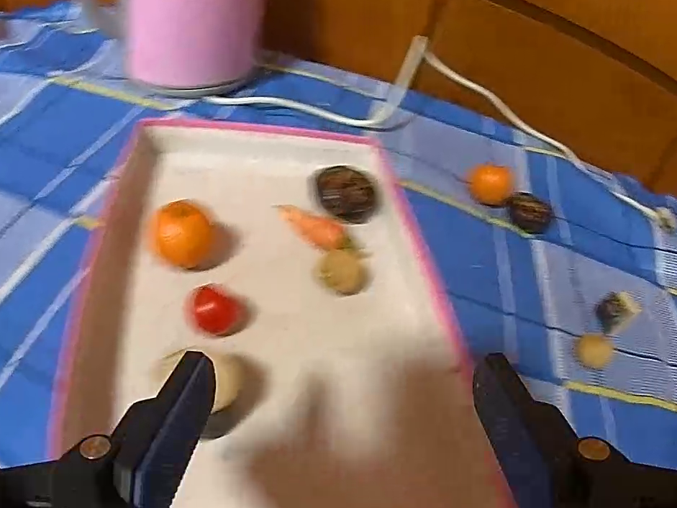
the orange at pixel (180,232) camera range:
229 mm
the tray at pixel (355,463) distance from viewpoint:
189 mm
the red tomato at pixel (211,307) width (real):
27 mm
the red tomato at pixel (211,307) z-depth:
210 mm
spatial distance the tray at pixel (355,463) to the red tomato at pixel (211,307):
102 mm
